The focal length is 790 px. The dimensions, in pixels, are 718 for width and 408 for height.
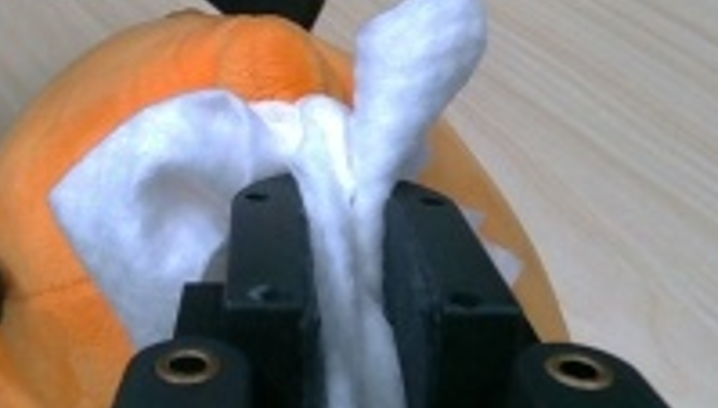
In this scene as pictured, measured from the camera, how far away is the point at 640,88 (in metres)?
0.304

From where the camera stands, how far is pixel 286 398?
7.4 centimetres

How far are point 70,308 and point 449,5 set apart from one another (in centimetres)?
6.4

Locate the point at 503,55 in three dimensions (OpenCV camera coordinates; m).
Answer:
(0.056, -0.059, 0.318)

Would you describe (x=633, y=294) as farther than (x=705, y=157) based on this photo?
No

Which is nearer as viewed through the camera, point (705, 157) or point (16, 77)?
point (705, 157)

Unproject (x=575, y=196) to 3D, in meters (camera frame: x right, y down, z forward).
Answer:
(0.070, -0.003, 0.270)

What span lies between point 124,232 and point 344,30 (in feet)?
0.834

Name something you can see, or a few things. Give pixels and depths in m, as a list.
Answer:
- white wipe (344, 240): 0.095 m

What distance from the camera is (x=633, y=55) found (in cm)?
31.7

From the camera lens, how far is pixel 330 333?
0.285 ft

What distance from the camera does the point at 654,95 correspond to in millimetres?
302

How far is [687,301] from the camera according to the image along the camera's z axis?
24.3cm

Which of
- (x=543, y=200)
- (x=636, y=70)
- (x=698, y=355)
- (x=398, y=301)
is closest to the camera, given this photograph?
(x=398, y=301)

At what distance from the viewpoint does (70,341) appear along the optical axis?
0.096 m

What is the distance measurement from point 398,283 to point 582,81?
0.785 feet

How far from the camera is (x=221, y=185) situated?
0.095 meters
